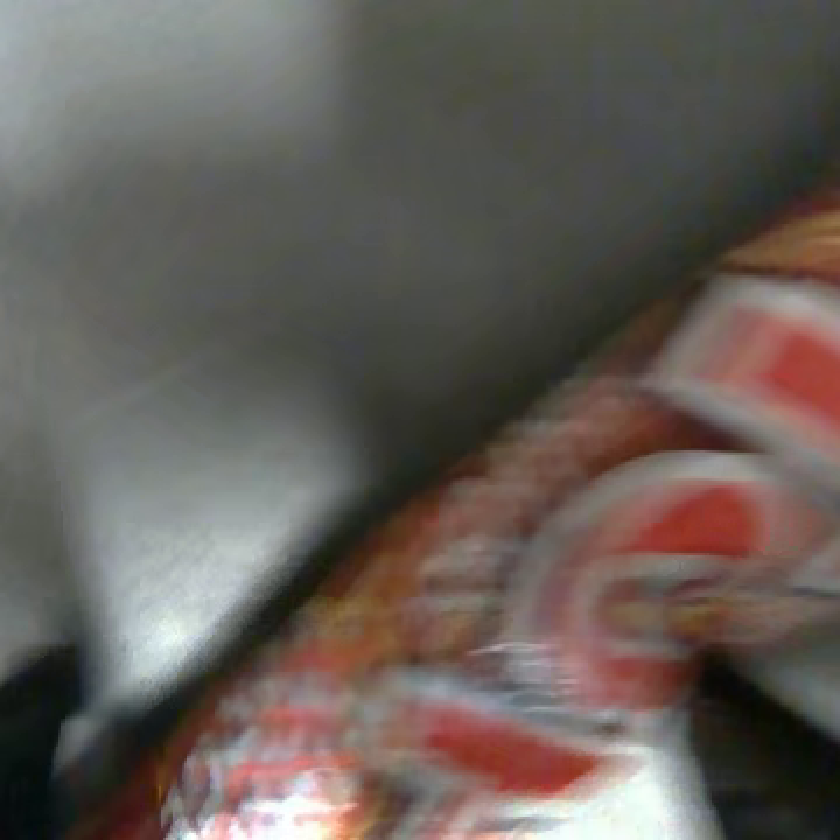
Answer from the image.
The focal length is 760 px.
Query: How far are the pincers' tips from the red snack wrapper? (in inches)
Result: About 2.3 inches from the red snack wrapper.
